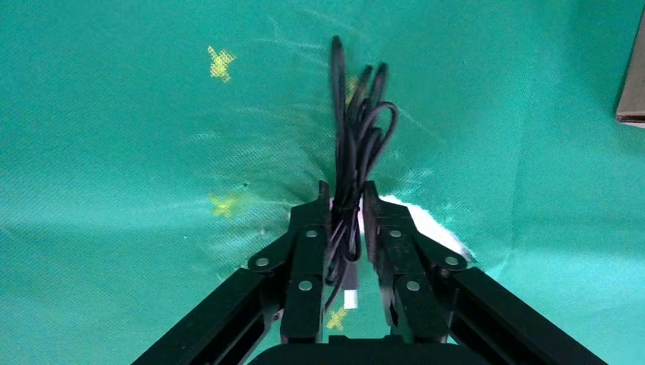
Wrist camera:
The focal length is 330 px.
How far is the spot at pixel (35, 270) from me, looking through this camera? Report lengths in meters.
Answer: 0.162
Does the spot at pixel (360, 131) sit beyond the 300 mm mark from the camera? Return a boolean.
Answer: false
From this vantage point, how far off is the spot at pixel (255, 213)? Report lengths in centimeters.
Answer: 17.1
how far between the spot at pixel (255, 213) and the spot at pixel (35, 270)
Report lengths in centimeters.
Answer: 11.1
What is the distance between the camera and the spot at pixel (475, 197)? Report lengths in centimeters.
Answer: 18.5
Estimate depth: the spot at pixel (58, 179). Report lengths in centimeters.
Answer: 15.6
